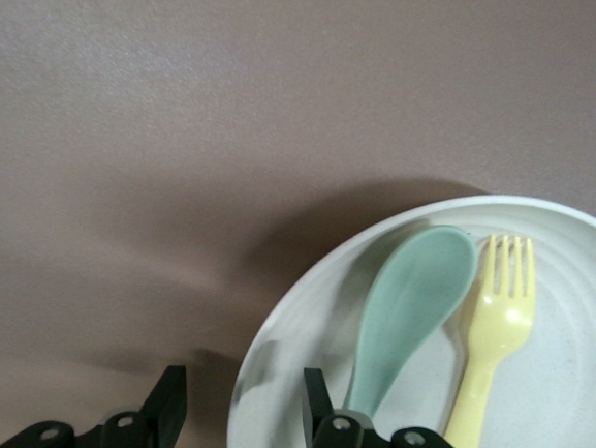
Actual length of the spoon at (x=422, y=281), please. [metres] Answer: 0.073 m
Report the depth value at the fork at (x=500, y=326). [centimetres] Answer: 17.3 cm
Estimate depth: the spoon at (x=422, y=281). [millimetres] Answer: 160 mm
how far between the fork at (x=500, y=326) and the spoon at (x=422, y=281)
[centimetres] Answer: 4.6 cm
